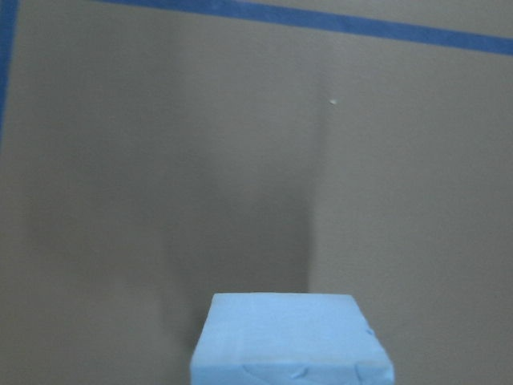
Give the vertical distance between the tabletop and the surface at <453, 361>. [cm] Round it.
0 cm
